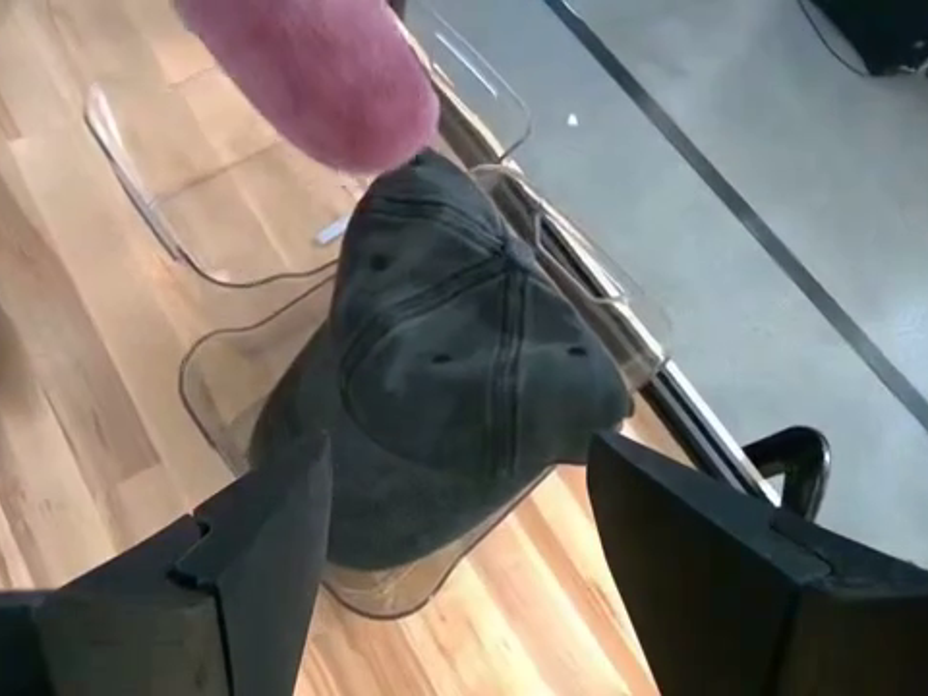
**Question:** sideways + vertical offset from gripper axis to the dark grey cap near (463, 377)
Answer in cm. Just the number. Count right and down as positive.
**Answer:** 1.3, 5.9

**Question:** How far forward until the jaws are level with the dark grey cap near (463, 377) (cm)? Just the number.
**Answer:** 17.2

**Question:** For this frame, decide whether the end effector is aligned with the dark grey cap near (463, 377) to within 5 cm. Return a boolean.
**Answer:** false

